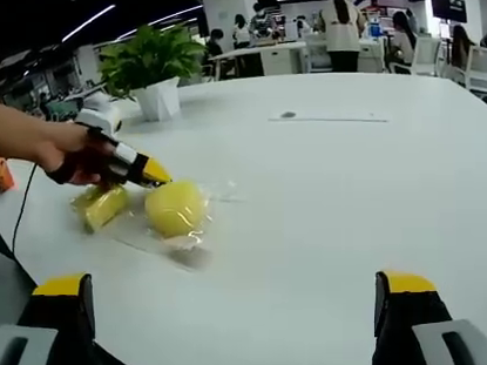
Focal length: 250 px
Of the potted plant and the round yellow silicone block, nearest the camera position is the round yellow silicone block.
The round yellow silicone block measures 7.5cm across.
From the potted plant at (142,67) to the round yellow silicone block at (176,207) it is 59.1cm.
